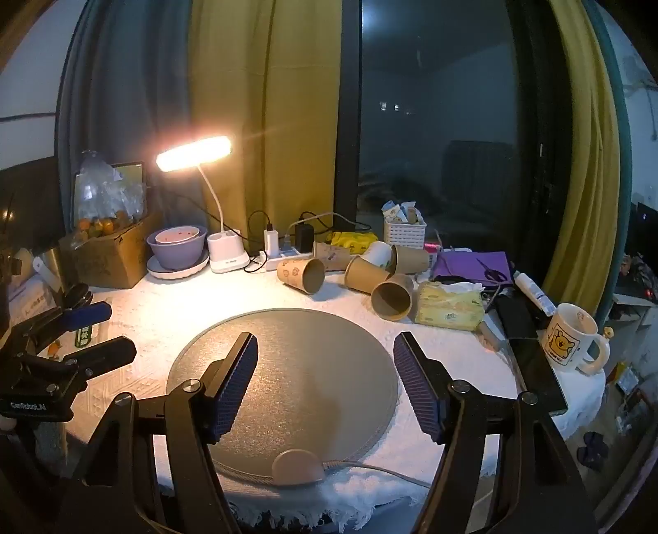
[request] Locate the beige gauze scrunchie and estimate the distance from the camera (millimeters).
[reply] No beige gauze scrunchie in view, so I can't say.
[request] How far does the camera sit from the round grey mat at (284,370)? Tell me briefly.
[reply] 315 mm or so.
